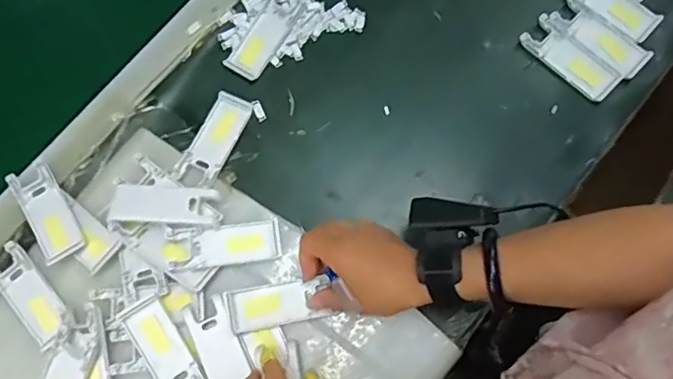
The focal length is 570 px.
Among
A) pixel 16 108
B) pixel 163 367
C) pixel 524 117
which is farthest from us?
pixel 16 108

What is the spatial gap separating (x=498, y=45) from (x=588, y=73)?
0.316ft

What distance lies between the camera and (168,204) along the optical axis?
0.541m

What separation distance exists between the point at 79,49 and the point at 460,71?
0.560 metres

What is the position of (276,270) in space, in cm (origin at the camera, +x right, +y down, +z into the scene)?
(-5.8, 7.8, 54.5)

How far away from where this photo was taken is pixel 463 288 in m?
0.448

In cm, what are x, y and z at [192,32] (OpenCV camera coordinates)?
(-15.3, -16.8, 60.8)

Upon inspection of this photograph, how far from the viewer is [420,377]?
522 mm

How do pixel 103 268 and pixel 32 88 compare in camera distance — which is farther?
pixel 32 88

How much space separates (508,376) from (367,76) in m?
0.330

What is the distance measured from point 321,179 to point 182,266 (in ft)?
0.528

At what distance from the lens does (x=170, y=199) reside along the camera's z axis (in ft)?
1.784

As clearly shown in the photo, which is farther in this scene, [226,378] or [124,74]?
[124,74]

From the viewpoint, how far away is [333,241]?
0.494 metres

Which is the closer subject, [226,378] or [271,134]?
[226,378]

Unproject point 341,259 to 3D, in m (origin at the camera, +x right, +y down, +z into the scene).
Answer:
(0.004, 0.060, 0.484)

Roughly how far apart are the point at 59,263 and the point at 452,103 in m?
0.422

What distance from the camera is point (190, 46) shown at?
0.609 m

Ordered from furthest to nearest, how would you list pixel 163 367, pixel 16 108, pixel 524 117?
pixel 16 108 → pixel 524 117 → pixel 163 367

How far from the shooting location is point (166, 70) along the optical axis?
0.605m

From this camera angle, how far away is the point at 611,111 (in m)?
0.583

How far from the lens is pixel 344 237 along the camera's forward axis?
0.488 m

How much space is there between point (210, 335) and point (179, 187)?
14.5cm
